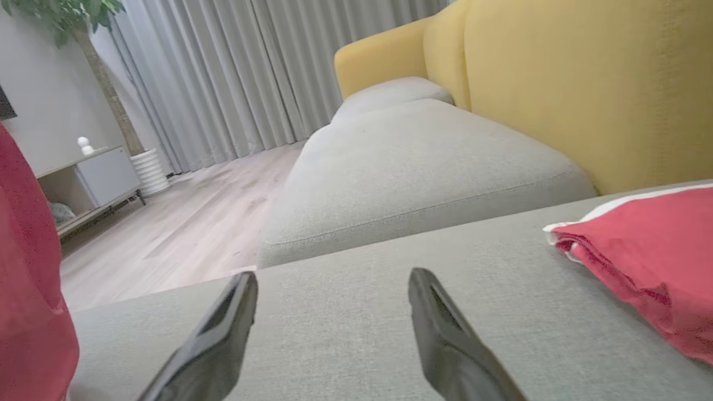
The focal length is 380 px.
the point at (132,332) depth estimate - 14 inches
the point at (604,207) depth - 12 inches
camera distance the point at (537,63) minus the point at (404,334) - 22 inches
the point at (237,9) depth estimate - 135 inches
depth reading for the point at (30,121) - 96 inches
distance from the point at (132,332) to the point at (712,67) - 28 inches
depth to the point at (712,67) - 18 inches
